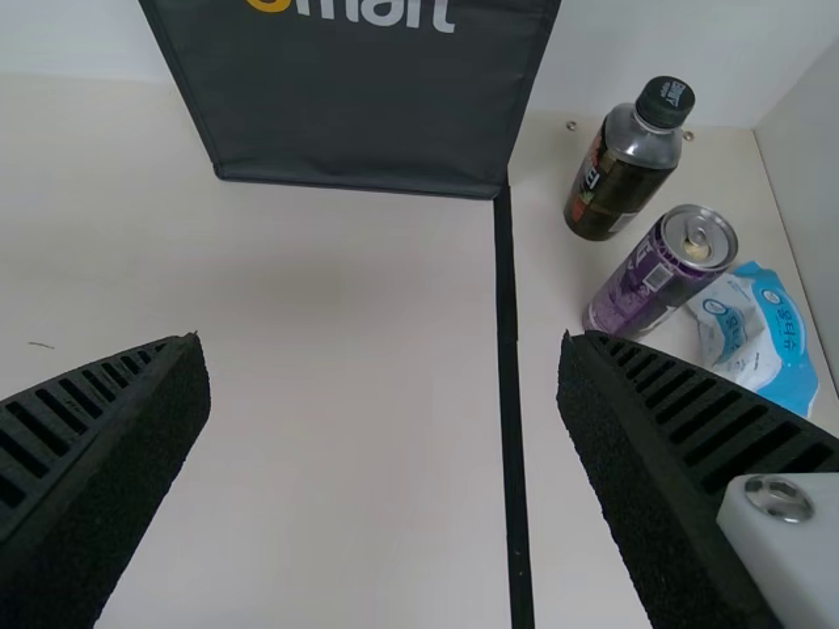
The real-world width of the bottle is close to 0.069m.
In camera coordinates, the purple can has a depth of 0.354m.
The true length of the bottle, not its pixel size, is 0.163m.
